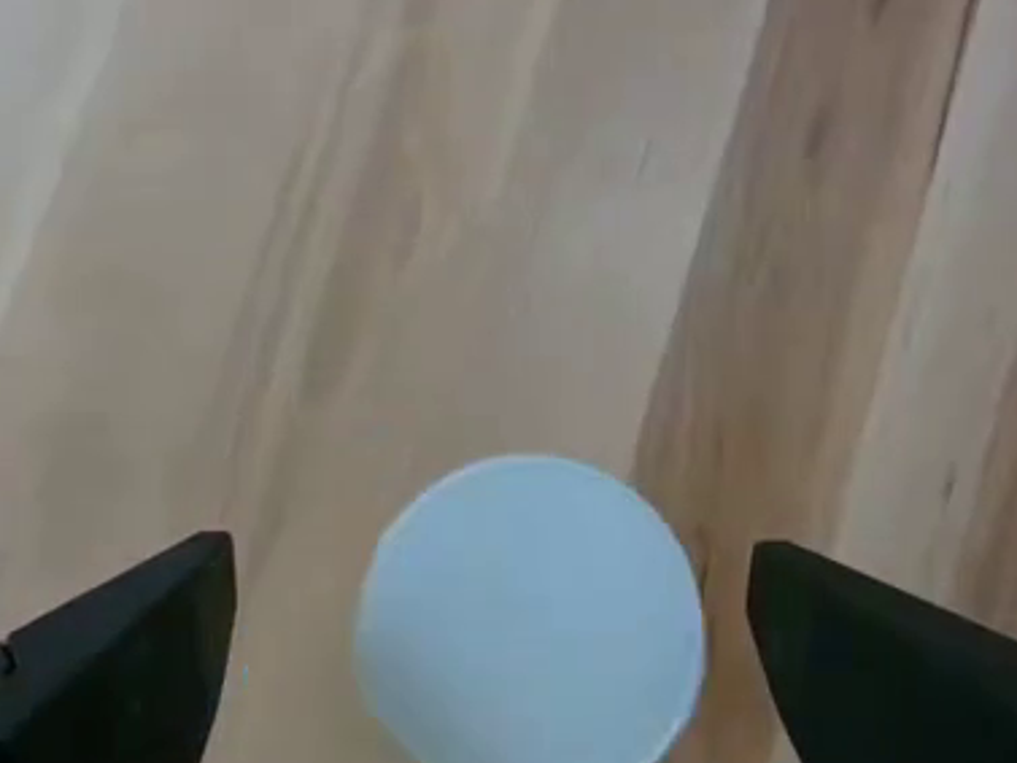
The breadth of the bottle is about 4.5 cm.
